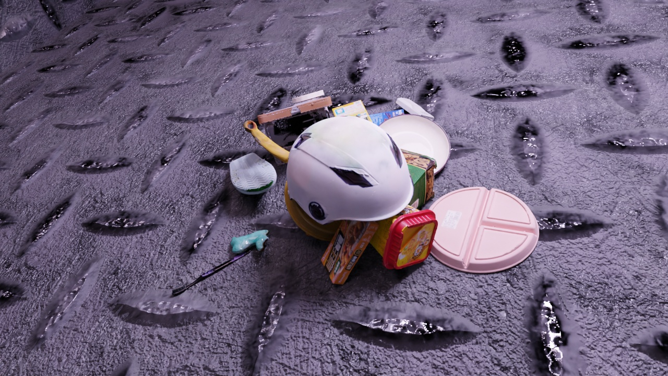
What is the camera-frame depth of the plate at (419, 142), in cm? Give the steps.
Edge pixels: (385, 121), (444, 165)
True size across the view ≈ 18.1 cm
Size in the image = √((444 - 385)² + (165 - 121)²) = 74 px
Focal length ≈ 480 px
Depth = focal length × true size / size in the image = 480 × 18.1 / 74 = 117.4 cm
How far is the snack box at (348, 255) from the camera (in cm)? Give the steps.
Edge pixels: (370, 221), (332, 283)
True size across the view ≈ 14.2 cm
Size in the image = √((370 - 332)² + (283 - 221)²) = 73 px
Depth = focal length × true size / size in the image = 480 × 14.2 / 73 = 93.4 cm
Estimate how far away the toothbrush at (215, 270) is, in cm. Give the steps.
Edge pixels: (171, 294), (251, 250)
True size across the view ≈ 19.9 cm
Size in the image = √((251 - 171)² + (294 - 250)²) = 91 px
Depth = focal length × true size / size in the image = 480 × 19.9 / 91 = 105.0 cm
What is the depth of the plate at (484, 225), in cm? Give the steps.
Edge pixels: (433, 238), (539, 238)
True size across the view ≈ 21.4 cm
Size in the image = 539 - 433 = 106 px
Depth = focal length × true size / size in the image = 480 × 21.4 / 106 = 96.9 cm
